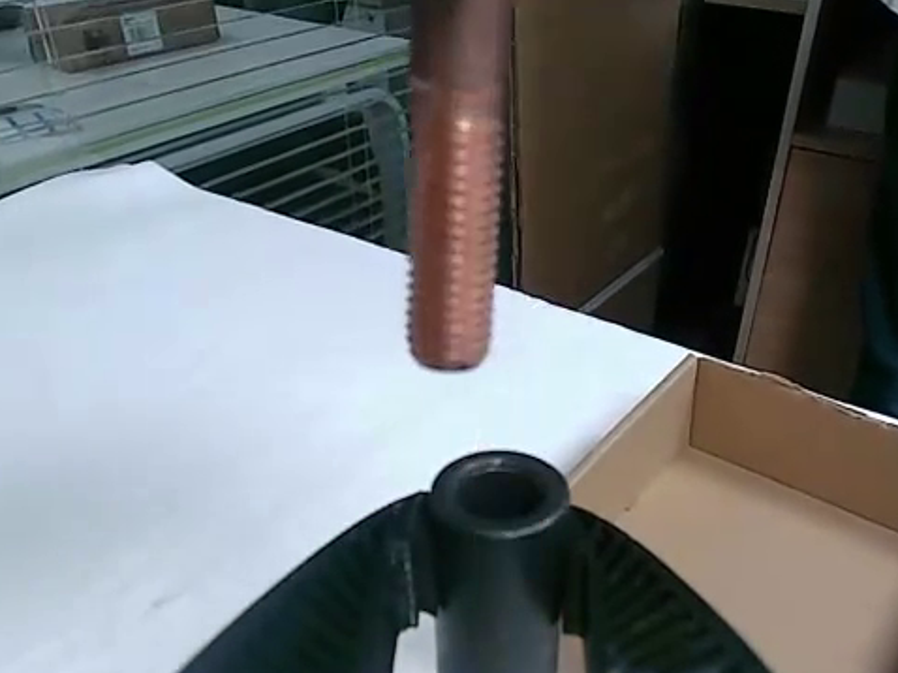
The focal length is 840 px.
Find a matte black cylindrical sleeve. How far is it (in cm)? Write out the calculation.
Pixel: (498, 502)
Opposite edges: (438, 587), (562, 578)
Apparent size = √((562 - 438)² + (587 - 578)²) = 124 px
Physical size ≈ 1.8 cm
Distance from the camera = focal length × physical size / apparent size = 840 × 1.8 / 124 = 12.2 cm
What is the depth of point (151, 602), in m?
0.326
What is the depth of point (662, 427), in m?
0.383
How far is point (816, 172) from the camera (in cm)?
126.3
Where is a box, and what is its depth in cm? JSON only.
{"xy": [874, 553], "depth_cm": 36.1}
